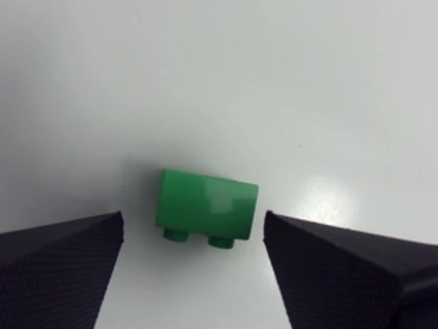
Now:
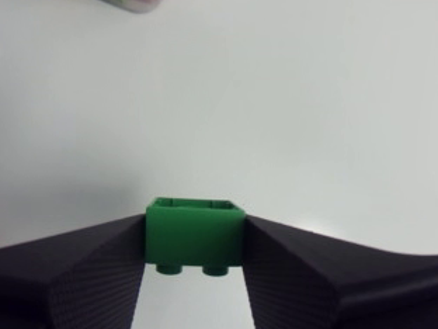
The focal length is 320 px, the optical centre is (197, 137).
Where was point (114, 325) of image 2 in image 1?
on the gripper
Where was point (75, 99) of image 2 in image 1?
out of view
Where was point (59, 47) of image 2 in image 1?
out of view
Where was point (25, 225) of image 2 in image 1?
out of view
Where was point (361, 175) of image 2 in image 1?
[437, 120]
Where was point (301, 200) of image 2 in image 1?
[372, 147]
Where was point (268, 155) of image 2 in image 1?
[333, 81]
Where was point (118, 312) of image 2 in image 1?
on the gripper
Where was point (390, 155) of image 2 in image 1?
out of view
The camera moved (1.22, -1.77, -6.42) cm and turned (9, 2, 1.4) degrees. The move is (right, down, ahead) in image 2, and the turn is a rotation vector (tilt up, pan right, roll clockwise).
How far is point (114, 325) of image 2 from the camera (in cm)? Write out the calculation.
Same point in image 1: it moves with the camera, so can't triangulate
Depth ≈ 6.8 cm
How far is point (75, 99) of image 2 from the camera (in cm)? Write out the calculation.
Same point in image 1: out of view, so can't triangulate
Depth ≈ 20.6 cm
